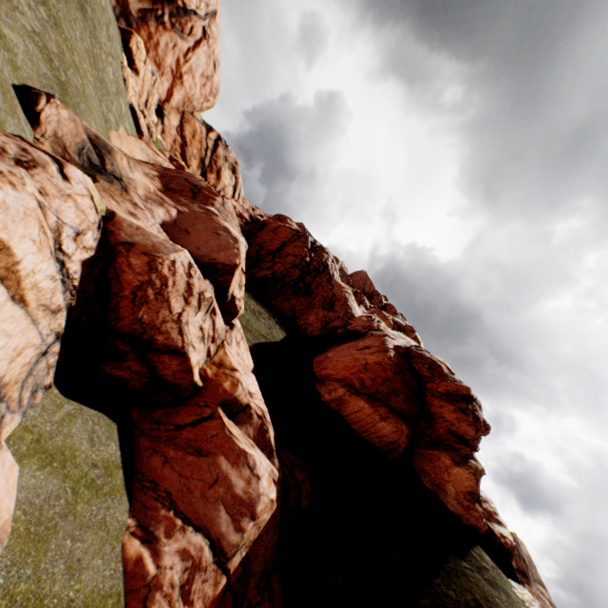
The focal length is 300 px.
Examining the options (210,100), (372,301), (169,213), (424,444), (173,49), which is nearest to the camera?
(169,213)

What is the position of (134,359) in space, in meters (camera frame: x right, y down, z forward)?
(-5.76, 1.89, 10.32)

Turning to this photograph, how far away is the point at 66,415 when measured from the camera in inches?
333

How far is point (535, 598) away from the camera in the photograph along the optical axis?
54.1ft

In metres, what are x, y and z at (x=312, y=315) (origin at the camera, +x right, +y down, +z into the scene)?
(0.93, 1.36, 34.91)

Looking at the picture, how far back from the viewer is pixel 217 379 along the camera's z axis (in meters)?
13.0

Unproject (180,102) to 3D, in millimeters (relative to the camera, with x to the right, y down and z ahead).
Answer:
(-20095, -32975, 49656)

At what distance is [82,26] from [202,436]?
2198cm

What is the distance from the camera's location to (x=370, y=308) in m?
69.4

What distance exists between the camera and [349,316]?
35.7 m

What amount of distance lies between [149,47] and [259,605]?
5800 cm

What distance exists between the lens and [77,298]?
8.71 meters

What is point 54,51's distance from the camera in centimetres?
1251

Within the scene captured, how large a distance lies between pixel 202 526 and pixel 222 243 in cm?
1088

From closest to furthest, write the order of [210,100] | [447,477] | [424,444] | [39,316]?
[39,316], [447,477], [424,444], [210,100]

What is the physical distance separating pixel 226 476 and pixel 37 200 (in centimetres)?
992

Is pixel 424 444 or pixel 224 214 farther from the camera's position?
pixel 424 444

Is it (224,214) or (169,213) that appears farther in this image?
(224,214)

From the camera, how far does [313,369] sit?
84.3 ft

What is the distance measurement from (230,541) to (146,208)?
12.8m

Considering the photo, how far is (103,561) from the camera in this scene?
742 centimetres

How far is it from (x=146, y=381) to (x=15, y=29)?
12.7 meters

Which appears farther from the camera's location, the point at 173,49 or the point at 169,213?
the point at 173,49
